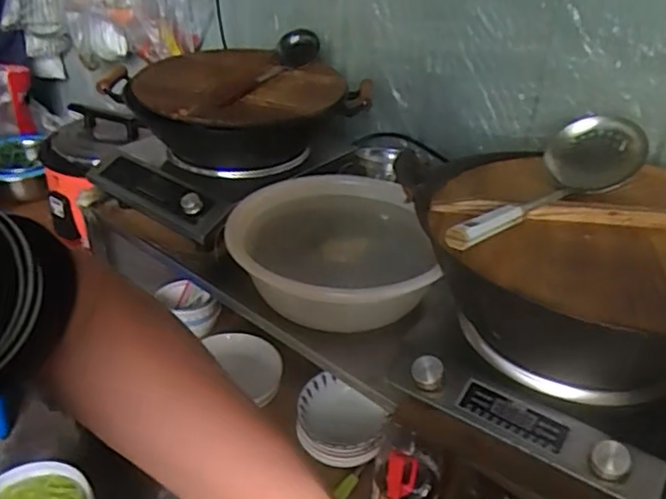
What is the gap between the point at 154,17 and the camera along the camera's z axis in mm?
1089

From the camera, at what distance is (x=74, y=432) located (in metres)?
1.572

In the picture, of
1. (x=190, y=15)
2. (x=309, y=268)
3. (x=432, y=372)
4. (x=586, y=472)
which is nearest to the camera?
(x=586, y=472)

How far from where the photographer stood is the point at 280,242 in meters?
0.999

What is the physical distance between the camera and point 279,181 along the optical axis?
1.041 m

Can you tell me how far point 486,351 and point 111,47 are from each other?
3.011 feet

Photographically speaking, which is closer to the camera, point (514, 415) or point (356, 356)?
point (514, 415)

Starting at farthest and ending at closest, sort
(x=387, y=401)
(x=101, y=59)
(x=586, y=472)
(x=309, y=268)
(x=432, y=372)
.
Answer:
1. (x=101, y=59)
2. (x=309, y=268)
3. (x=387, y=401)
4. (x=432, y=372)
5. (x=586, y=472)

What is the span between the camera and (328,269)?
962mm

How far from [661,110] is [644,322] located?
438 mm

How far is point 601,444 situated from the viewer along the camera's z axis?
2.188 feet

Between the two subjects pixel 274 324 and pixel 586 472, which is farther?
pixel 274 324

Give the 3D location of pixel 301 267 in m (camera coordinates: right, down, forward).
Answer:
(-0.048, 0.029, 0.966)

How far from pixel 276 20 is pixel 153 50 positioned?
27.3 cm

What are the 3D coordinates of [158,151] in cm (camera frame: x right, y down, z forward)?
(-30.9, -17.4, 110.4)

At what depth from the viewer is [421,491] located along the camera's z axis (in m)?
0.986

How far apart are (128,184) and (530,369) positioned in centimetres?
67.0

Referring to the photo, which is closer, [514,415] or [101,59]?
[514,415]

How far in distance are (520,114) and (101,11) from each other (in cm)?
75.7

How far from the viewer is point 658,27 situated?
78.3 cm

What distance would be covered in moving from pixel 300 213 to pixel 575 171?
1.397 ft

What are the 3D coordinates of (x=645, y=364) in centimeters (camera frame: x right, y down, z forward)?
(32.5, 12.0, 64.9)

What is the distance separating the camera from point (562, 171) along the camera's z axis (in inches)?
33.44
